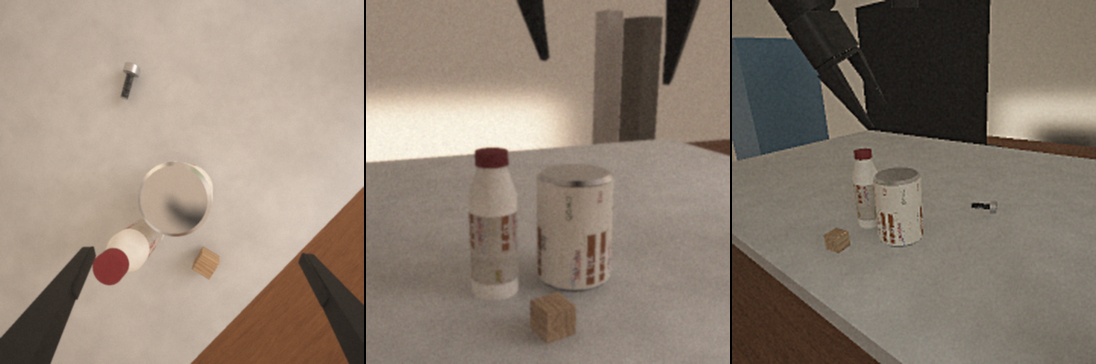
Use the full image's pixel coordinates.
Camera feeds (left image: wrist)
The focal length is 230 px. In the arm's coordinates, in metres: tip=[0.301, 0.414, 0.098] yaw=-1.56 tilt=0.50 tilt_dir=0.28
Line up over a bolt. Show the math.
Bolt: pixel (131, 75)
Spot straight below the gripper: (205, 216)
Gap right in the picture ≈ -0.112 m
Gap up in the picture ≈ 0.170 m
Picture right, in the arm's axes = (cos(yaw), sin(yaw)) = (cos(-1.56), sin(-1.56)) = (0.011, -1.000)
Picture up, in the arm's axes = (-sin(yaw), cos(yaw)) = (1.000, 0.011)
Move = gap right × picture right + gap up × picture up = -0.112 × (0.011, -1.000) + 0.170 × (1.000, 0.011) = (0.169, 0.114) m
Target = tip + move = (0.301, 0.414) + (0.169, 0.114) = (0.470, 0.528) m
Length of the move = √(0.169² + 0.114²) = 0.204 m
Lined up already (within 0.02 m)? 0.204 ≥ 0.02, so no
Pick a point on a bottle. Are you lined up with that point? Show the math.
Bottle: pixel (125, 252)
Spot straight below the gripper: (205, 216)
Gap right in the picture ≈ -0.074 m
Gap up in the picture ≈ -0.038 m
Picture right, in the arm's axes = (cos(yaw), sin(yaw)) = (cos(-1.56), sin(-1.56)) = (0.011, -1.000)
Picture up, in the arm's axes = (-sin(yaw), cos(yaw)) = (1.000, 0.011)
Move = gap right × picture right + gap up × picture up = -0.074 × (0.011, -1.000) + (-0.038) × (1.000, 0.011) = (-0.039, 0.074) m
Target = tip + move = (0.301, 0.414) + (-0.039, 0.074) = (0.262, 0.488) m
Length of the move = √((-0.039)² + 0.074²) = 0.084 m
Lined up (within 0.02 m)? 0.084 ≥ 0.02, so no
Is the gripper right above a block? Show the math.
Block: pixel (206, 262)
Spot straight below the gripper: (205, 216)
Gap right in the picture ≈ 0.001 m
Gap up in the picture ≈ -0.079 m
Picture right, in the arm's axes = (cos(yaw), sin(yaw)) = (cos(-1.56), sin(-1.56)) = (0.011, -1.000)
Picture up, in the arm's axes = (-sin(yaw), cos(yaw)) = (1.000, 0.011)
Move = gap right × picture right + gap up × picture up = 0.001 × (0.011, -1.000) + (-0.079) × (1.000, 0.011) = (-0.079, -0.002) m
Target = tip + move = (0.301, 0.414) + (-0.079, -0.002) = (0.222, 0.412) m
Length of the move = √((-0.079)² + (-0.002)²) = 0.079 m
Lined up (within 0.02 m)? 0.079 ≥ 0.02, so no
